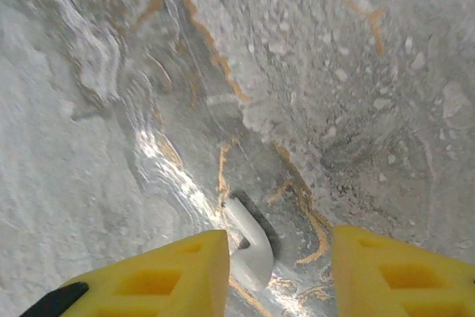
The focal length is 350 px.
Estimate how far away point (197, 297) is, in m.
0.063
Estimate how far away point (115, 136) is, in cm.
13.6
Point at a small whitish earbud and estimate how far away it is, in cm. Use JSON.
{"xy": [252, 263], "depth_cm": 12.5}
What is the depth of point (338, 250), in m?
0.085
